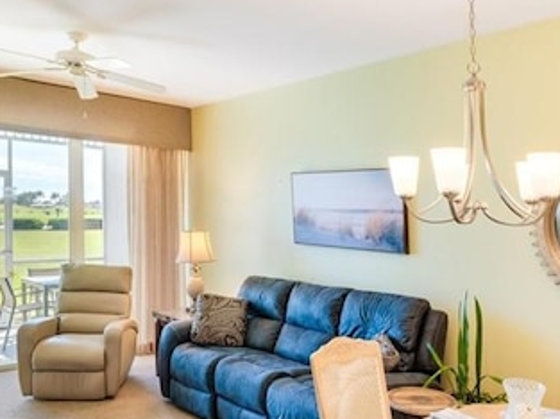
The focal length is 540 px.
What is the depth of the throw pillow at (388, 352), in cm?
342.8
